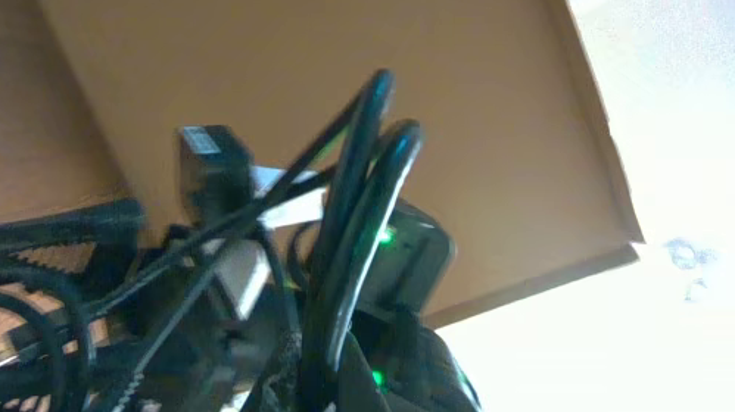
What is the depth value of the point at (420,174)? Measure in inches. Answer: approximately 32.3 inches
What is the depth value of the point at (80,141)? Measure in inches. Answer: approximately 28.3 inches
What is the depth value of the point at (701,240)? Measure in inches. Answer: approximately 85.3 inches
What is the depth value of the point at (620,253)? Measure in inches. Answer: approximately 32.7 inches
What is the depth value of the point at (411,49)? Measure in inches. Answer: approximately 31.0 inches
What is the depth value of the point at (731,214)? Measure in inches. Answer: approximately 84.3 inches
